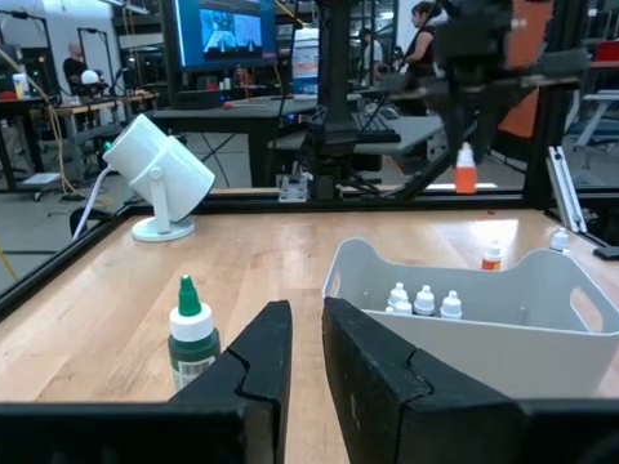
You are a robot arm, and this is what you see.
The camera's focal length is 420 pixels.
[request] If the camera image were flipped horizontally, on which side of the orange bottle at pixel [464, 163] would the green-capped bottle at pixel [196, 337] appear, right or left?
[reply] Right
[request] If I poke the right side of the green-capped bottle at pixel [196, 337], as seen in the image, does it move closer to the orange bottle at pixel [464, 163]?
[reply] No
[request] In a depth visualization where nearer surfaces are drawn brighter, which would appear darker, the green-capped bottle at pixel [196, 337] or the orange bottle at pixel [464, 163]?
[reply] The orange bottle
[request] Treated as a south-up map, would the orange bottle at pixel [464, 163] lie to the north of the green-capped bottle at pixel [196, 337]?
[reply] No
[request] In top-left-origin pixel coordinates, is the y of the green-capped bottle at pixel [196, 337] minus the y of the orange bottle at pixel [464, 163] positive or negative?
[reply] Positive
[request] Suppose you skip the green-capped bottle at pixel [196, 337] except when it is nearer the camera than the orange bottle at pixel [464, 163]. Do you skip the green-capped bottle at pixel [196, 337]?
[reply] No
